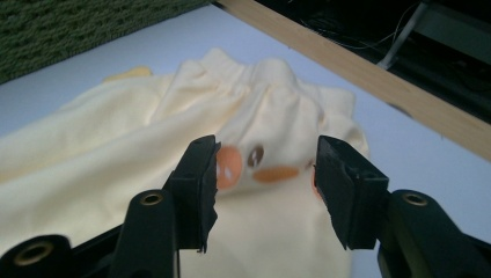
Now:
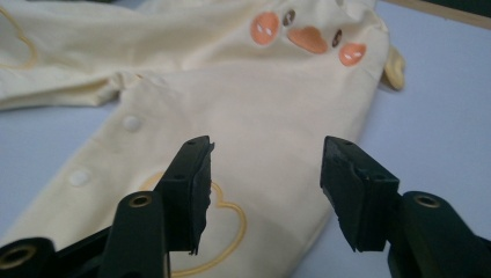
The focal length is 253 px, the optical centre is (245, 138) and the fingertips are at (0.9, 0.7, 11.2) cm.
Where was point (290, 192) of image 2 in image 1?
out of view
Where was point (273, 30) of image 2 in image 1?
[236, 174]
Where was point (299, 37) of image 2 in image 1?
[266, 176]
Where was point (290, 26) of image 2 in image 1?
[256, 168]
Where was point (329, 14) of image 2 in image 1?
[304, 145]
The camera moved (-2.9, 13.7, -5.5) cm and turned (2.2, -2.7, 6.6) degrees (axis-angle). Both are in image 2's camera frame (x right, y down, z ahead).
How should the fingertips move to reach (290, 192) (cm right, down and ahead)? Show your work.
Same point in image 1: out of view, so can't triangulate
Depth by eye ≈ 15.0 cm
Right of the camera = (x − centre x) × depth / focal length = (290 − 245) × 15.0 / 253 = 2.7 cm
Down from the camera = (y − centre y) × depth / focal length = (192 − 138) × 15.0 / 253 = 3.2 cm
Offset = (right, down, depth) − fingertips = (2.7, 3.2, 15.0) − (0.9, 0.7, 11.2) = (1.8, 2.5, 3.8) cm
Between the fingers? no
